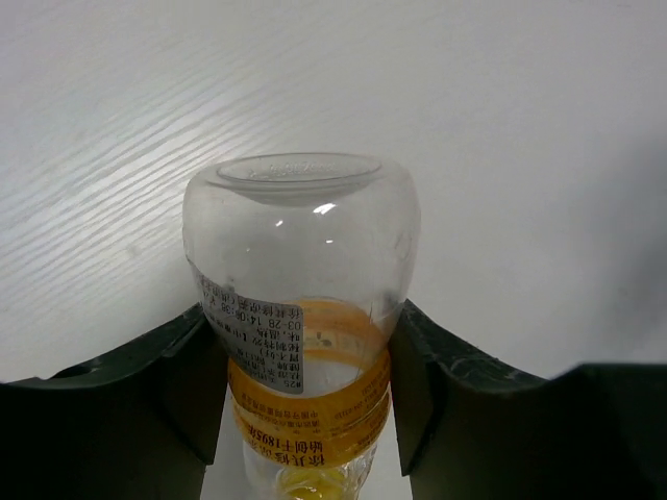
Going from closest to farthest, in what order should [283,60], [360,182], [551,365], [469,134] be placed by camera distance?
[283,60] → [360,182] → [469,134] → [551,365]

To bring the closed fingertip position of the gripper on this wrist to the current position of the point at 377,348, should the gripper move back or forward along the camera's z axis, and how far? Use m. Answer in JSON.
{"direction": "back", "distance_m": 0.022}

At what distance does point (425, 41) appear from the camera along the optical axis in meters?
0.271

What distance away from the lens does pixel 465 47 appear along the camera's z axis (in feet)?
0.925

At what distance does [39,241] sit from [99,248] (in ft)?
0.088

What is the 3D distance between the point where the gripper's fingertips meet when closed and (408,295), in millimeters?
133

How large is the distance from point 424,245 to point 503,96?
127 mm

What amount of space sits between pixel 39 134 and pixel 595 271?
1.270ft

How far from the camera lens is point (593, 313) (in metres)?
0.326

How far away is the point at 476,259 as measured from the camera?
0.286m

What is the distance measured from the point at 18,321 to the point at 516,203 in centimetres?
31.4

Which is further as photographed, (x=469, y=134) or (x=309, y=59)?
(x=469, y=134)

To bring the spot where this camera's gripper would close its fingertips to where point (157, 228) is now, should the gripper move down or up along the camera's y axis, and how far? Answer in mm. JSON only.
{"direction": "up", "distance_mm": 30}

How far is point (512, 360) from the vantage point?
29.8cm

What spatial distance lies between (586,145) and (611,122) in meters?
0.036

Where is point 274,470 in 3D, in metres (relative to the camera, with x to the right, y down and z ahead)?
(-0.017, 0.071, 0.134)

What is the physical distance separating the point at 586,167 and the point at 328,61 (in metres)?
0.223

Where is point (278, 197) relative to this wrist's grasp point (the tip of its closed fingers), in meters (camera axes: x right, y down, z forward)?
(-0.022, -0.050, 0.089)

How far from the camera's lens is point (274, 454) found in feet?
0.426

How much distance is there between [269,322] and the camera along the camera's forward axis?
0.105 metres

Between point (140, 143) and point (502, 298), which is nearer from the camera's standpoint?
point (140, 143)

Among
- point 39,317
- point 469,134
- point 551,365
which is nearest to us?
point 39,317

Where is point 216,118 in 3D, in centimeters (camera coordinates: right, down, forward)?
(-6.1, -7.5, 22.6)

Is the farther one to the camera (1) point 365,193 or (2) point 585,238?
(2) point 585,238

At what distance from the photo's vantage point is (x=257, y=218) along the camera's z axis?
23.2 centimetres

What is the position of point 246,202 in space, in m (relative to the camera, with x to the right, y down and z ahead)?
(-0.045, -0.029, 0.231)

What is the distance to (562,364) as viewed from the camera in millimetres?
315
